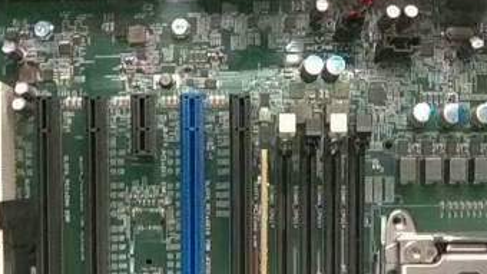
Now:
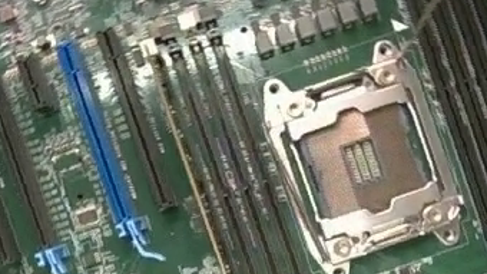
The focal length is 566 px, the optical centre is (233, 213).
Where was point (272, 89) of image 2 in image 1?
[396, 220]
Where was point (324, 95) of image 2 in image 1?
[451, 248]
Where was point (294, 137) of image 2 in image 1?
out of view
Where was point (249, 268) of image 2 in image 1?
out of view
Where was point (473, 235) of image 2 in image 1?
out of view
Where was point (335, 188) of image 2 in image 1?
out of view
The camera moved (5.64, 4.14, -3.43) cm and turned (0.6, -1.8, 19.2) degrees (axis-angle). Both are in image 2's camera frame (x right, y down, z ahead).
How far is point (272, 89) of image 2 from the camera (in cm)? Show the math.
In image 1: (396, 220)
Lens distortion: small
Corrected for the turn = (396, 220) rotated by (-0.6, 1.8, -19.2) degrees = (409, 168)
Disparity in x = 409 - 272 = 137 px
Pixels from centre = 409 - 233 = 176 px
Depth = (focal length · move right - pixels from centre · move ahead) / disparity = (566 · 5.64 - 176 · (-3.43)) / 137 = (3192.24 - (-603.68)) / 137 = 3795.92 / 137 = 27.7 cm
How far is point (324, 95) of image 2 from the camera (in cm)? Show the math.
In image 1: (451, 248)
Lens distortion: small
Corrected for the turn = (451, 248) rotated by (-0.6, 1.8, -19.2) degrees = (472, 177)
Disparity in x = 472 - 324 = 148 px
Pixels from centre = 472 - 233 = 239 px
Depth = (focal length · move right - pixels from centre · move ahead) / disparity = (566 · 5.64 - 239 · (-3.43)) / 148 = (3192.24 - (-819.77)) / 148 = 4012.01 / 148 = 27.1 cm
